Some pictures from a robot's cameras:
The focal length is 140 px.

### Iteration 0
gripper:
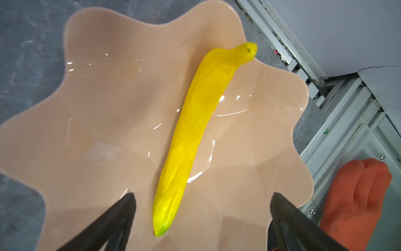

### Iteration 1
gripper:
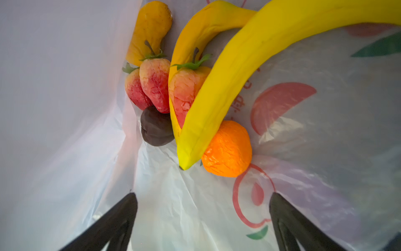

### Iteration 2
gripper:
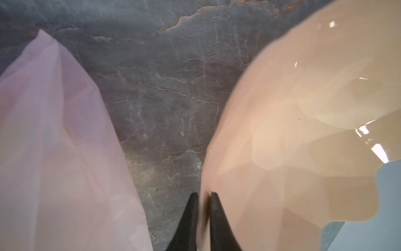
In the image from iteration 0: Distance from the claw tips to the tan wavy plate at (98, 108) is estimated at 12.0cm.
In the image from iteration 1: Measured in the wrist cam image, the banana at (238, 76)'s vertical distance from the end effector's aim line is 6.9cm up.
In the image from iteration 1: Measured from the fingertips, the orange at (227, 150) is 5.3cm away.
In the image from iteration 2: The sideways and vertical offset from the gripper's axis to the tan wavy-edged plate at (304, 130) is 11.3cm right and 1.0cm up.
